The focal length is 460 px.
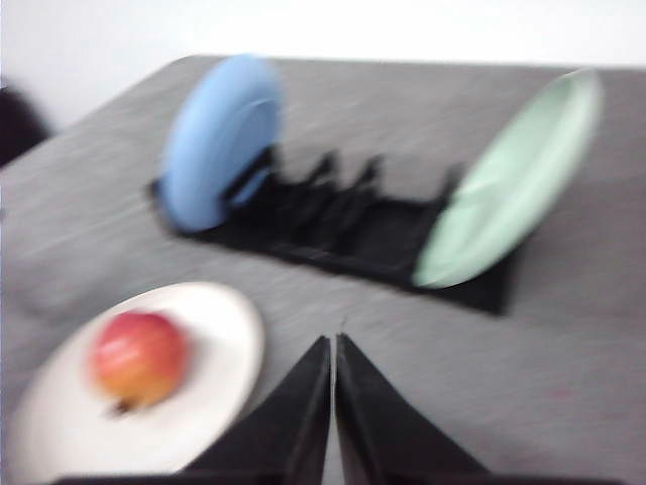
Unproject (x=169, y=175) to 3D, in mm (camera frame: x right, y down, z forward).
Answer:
(-154, -62, 433)

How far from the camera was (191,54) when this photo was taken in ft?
3.455

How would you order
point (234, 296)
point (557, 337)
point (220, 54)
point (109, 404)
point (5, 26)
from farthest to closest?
point (5, 26), point (220, 54), point (234, 296), point (109, 404), point (557, 337)

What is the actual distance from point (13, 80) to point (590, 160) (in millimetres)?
1721

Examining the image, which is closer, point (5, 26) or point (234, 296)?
point (234, 296)

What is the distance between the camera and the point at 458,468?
0.068 metres

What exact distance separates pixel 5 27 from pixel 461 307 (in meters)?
1.567

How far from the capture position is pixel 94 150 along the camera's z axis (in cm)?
79.2

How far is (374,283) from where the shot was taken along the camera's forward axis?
45.7 cm

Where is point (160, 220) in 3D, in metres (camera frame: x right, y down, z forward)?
(-0.226, -0.027, 0.605)

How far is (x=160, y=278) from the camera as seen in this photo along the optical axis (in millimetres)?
523

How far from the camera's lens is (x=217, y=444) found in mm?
74

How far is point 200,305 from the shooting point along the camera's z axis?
46.0cm

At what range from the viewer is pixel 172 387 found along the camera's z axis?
0.395m

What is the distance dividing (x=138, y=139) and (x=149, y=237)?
287 mm

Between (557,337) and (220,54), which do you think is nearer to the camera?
(557,337)

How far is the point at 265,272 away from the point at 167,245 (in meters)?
0.150

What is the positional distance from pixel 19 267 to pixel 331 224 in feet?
1.406

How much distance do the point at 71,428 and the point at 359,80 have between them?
0.651 metres

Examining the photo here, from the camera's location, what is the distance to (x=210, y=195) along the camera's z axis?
47.3cm

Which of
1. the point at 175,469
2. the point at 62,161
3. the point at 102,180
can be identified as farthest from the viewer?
the point at 62,161

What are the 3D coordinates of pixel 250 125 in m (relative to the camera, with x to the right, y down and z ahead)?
(-0.086, -0.122, 0.485)
